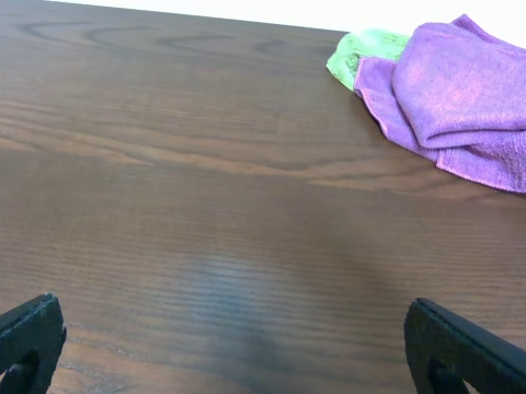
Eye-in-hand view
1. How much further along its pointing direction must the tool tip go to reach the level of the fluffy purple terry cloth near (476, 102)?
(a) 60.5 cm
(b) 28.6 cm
b
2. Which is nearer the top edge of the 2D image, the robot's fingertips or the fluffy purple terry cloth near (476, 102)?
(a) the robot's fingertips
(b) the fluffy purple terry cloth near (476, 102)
b
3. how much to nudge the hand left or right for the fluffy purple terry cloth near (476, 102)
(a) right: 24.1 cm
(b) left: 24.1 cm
a
